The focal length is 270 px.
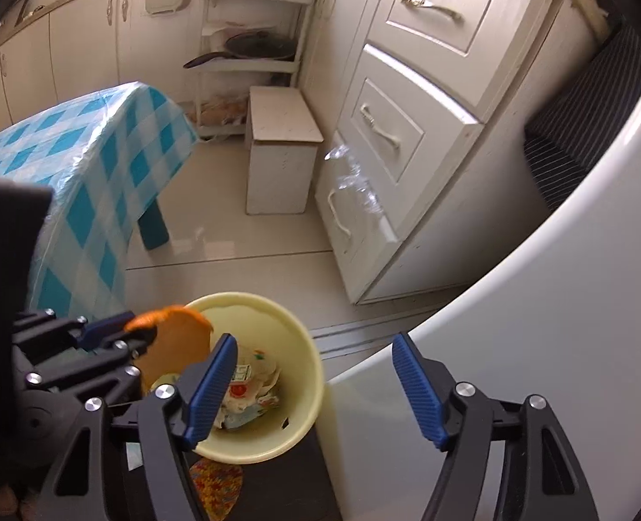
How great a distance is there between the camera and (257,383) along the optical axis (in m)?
0.43

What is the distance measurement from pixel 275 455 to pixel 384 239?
0.35m

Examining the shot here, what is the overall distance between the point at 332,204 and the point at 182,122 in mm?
418

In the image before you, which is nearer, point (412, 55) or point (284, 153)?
point (412, 55)

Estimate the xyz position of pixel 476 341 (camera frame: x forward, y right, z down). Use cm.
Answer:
(11.7, 8.1, 4.1)

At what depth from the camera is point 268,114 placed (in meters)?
0.63

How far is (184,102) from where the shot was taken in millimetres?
918

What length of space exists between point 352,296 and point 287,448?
1.201 ft

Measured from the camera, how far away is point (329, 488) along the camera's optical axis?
1.267 ft

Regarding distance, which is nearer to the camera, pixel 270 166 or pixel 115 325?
pixel 115 325

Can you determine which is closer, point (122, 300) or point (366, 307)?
point (122, 300)

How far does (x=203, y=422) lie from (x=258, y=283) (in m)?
0.58

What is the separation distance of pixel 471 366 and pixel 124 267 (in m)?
0.48

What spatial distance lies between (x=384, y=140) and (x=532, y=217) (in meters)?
0.37

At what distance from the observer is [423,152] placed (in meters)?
0.32

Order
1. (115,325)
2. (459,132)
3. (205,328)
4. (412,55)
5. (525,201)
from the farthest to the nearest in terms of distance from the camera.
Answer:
(525,201)
(412,55)
(459,132)
(205,328)
(115,325)

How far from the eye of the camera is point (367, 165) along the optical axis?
45.8 centimetres

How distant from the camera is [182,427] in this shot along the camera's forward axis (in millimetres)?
60

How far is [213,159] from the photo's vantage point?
85.6cm

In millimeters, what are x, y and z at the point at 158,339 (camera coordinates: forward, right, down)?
(163, -118, 57)

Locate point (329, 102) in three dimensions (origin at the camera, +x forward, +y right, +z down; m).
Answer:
(0.593, 0.024, -0.401)

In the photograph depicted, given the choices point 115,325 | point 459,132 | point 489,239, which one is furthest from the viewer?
point 489,239

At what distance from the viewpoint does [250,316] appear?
361 millimetres
